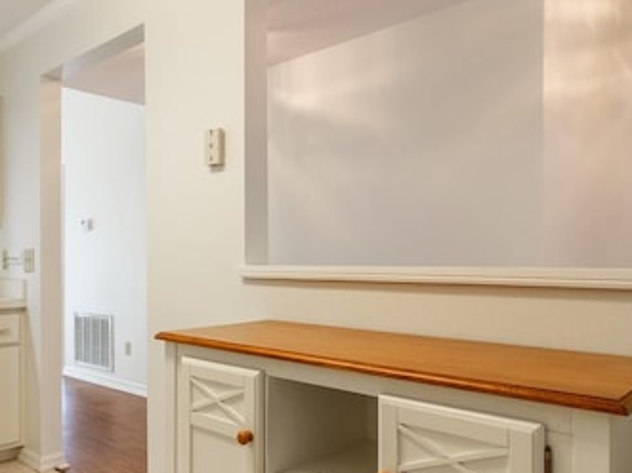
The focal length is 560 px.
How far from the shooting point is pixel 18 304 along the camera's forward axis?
2762 millimetres

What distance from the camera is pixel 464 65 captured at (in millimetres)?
3159

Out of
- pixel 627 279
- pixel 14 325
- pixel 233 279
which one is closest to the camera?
pixel 627 279

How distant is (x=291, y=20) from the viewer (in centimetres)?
325

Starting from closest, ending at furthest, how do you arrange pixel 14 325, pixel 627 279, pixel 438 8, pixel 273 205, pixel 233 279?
1. pixel 627 279
2. pixel 233 279
3. pixel 14 325
4. pixel 438 8
5. pixel 273 205

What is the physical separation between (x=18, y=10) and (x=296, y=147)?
1.90m

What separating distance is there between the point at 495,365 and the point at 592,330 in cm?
32

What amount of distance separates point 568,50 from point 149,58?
1.92m

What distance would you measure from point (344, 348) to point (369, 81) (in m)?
2.57

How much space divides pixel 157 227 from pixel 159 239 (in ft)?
0.16

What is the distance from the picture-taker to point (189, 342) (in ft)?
4.63

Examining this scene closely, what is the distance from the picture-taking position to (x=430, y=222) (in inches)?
128

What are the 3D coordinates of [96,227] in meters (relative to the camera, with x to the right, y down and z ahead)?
(-1.99, -0.08, 4.78)

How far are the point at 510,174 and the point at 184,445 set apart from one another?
85.3 inches

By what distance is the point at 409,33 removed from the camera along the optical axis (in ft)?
11.1

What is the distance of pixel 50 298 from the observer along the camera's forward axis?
9.09 ft

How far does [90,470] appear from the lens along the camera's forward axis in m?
2.69

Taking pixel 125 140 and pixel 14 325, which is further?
pixel 125 140

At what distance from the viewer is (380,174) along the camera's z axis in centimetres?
348

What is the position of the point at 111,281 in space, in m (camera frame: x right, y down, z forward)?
(-1.79, 0.39, 4.64)

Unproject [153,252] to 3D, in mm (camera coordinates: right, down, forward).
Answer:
(-674, 68, 2225)

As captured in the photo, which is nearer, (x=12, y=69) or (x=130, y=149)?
(x=12, y=69)

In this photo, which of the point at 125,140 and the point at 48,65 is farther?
the point at 125,140
